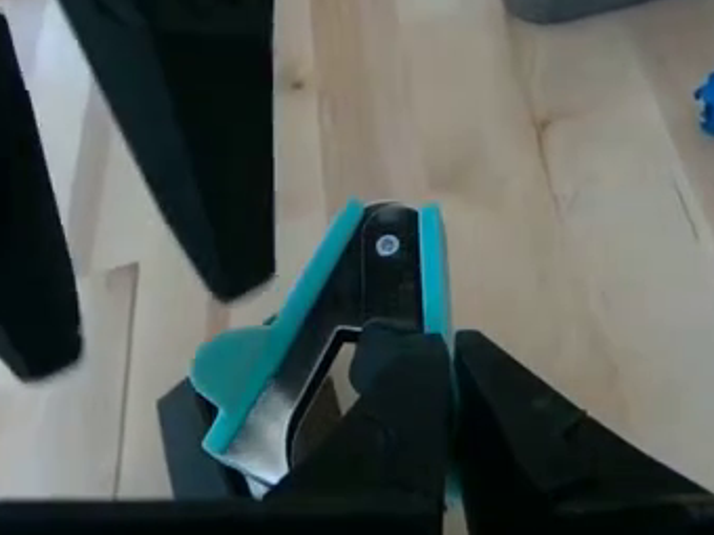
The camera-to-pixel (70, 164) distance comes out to 34.9 centimeters.
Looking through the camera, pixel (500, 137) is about 26.7 centimeters away.
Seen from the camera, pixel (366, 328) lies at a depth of 12.0 centimeters.
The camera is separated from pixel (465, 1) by 30.9 centimeters.
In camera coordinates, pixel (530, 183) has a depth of 25.3 centimeters.
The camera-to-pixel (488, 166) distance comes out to 26.3 centimeters.
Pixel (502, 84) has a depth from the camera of 27.9 centimeters.
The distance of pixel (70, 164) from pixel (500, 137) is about 21.9 centimeters.
